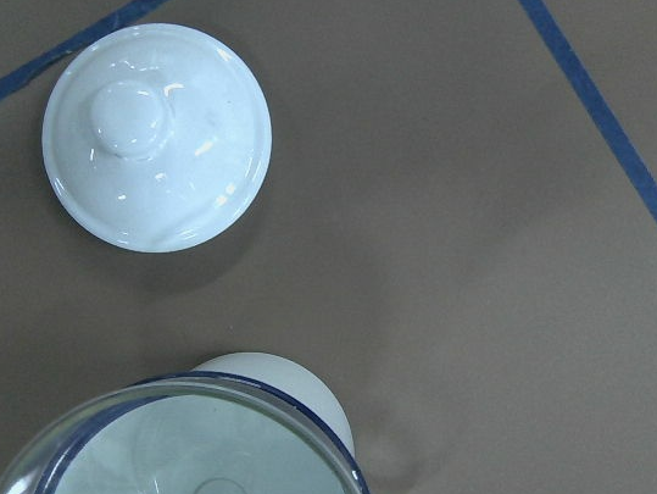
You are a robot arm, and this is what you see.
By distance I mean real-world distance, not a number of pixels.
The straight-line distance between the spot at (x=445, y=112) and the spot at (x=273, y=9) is ten centimetres.
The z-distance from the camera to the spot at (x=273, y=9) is twenty-eight centimetres.
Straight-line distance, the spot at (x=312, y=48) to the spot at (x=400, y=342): fifteen centimetres.
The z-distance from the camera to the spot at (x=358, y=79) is twenty-eight centimetres.
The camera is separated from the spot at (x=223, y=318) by twenty-seven centimetres.
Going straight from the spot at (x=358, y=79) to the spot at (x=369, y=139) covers three centimetres.
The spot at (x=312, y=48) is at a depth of twenty-eight centimetres.
